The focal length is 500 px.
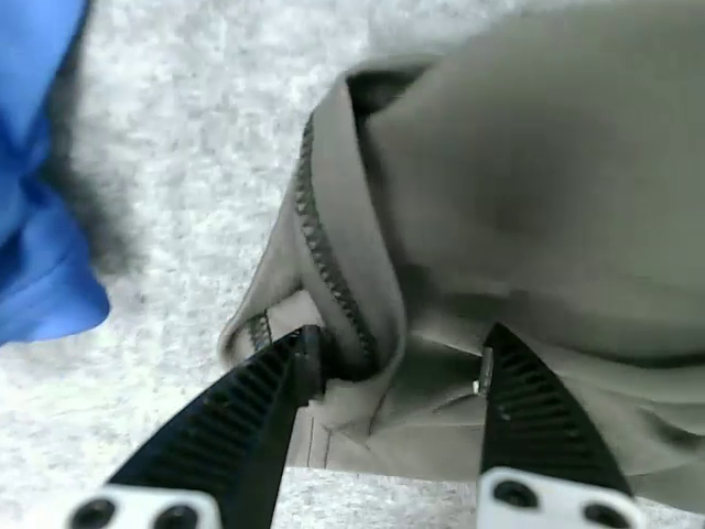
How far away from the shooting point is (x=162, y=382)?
0.582 feet

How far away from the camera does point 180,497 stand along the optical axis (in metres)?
0.07

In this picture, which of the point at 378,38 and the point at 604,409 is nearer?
the point at 378,38

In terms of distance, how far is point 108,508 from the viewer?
73 mm

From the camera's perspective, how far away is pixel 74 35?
111mm

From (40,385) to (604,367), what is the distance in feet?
0.61

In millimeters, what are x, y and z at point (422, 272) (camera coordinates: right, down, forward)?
(23, 4, 136)

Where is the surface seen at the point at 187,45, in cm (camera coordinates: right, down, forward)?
(-3.4, -4.8, 11.2)

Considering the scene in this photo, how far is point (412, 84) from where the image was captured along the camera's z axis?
113mm

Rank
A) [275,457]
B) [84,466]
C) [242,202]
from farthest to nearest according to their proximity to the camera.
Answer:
[84,466]
[242,202]
[275,457]

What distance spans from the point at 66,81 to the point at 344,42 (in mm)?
65

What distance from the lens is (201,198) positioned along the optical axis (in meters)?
0.14

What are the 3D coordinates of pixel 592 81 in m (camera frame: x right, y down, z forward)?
(0.054, -0.038, 0.107)

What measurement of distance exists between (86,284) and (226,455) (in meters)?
0.07

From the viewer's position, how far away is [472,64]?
113 mm

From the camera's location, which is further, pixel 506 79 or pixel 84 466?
pixel 84 466

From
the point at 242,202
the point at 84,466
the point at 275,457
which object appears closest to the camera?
the point at 275,457

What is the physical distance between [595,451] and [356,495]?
0.15 meters

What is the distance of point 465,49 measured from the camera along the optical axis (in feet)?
0.37

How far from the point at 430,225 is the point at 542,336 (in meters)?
0.05

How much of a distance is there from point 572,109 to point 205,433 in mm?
101

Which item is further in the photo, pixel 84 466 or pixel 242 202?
pixel 84 466

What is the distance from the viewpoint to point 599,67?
10.6 centimetres
